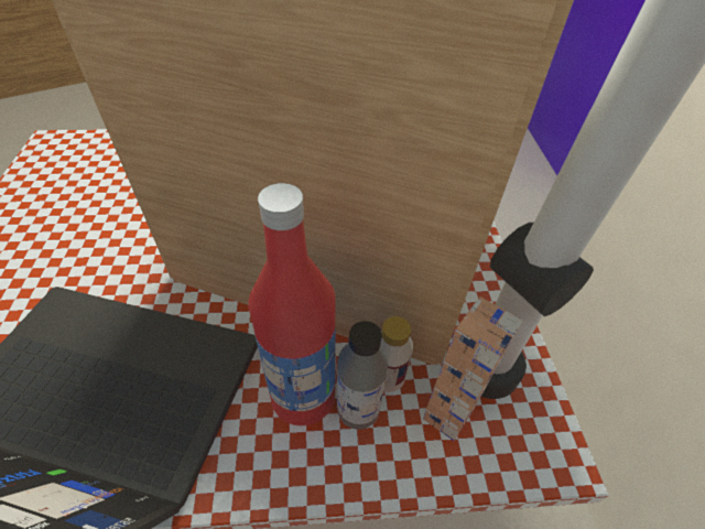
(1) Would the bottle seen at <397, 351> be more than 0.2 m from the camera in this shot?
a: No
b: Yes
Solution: b
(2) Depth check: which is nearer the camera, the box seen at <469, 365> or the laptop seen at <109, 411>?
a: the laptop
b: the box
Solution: b
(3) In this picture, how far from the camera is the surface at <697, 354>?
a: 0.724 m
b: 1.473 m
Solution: a
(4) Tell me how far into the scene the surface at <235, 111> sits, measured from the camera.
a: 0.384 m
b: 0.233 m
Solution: a
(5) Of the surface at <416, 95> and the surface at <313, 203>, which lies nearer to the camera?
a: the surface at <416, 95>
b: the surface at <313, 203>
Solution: a
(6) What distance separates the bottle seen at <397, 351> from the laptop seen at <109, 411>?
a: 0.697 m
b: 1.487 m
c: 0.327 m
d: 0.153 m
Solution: c
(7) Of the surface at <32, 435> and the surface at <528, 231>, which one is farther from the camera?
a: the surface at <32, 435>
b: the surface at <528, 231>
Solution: a
